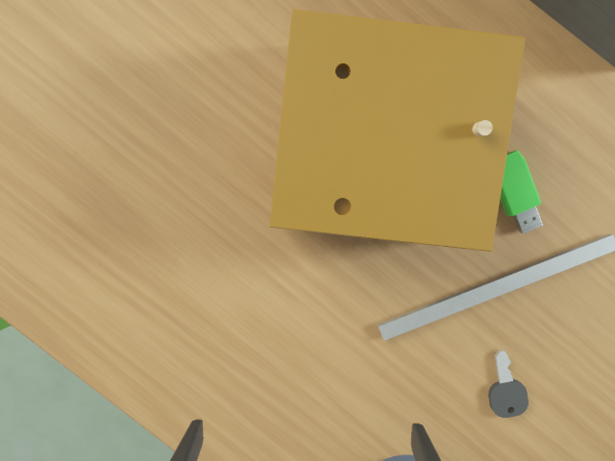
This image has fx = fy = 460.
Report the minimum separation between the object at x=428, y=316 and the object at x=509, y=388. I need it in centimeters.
3.2 cm.
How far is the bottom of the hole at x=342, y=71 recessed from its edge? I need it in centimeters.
0.6 cm.
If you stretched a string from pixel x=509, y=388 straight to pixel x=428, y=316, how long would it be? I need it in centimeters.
6.6 cm.
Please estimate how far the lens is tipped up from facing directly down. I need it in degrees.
6 deg.
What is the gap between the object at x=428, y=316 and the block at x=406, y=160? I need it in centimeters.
3.2 cm.
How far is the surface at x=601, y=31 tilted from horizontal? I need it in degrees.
90 deg.
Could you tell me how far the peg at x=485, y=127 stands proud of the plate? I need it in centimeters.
0.6 cm.
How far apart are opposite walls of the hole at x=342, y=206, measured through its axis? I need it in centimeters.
0.8 cm.
